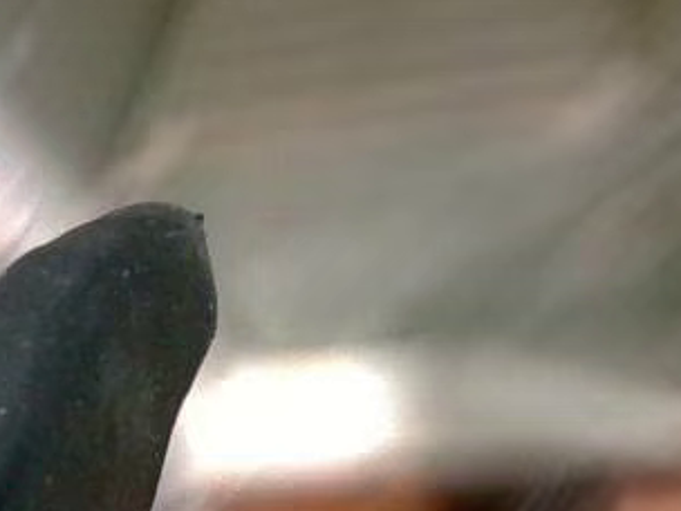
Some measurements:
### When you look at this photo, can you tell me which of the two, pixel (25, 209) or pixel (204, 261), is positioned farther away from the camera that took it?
pixel (25, 209)

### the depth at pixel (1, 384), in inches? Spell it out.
three inches

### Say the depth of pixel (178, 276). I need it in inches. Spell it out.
four inches

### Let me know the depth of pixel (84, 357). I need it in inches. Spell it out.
three inches

